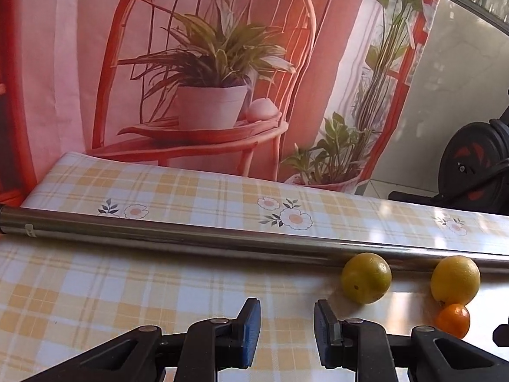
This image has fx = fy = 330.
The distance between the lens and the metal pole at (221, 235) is 28 centimetres.
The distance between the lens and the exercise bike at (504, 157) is 103 centimetres.
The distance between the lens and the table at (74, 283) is 23 centimetres.
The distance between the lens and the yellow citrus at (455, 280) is 29 centimetres.
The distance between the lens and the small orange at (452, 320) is 27 centimetres.
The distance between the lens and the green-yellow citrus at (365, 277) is 27 centimetres.
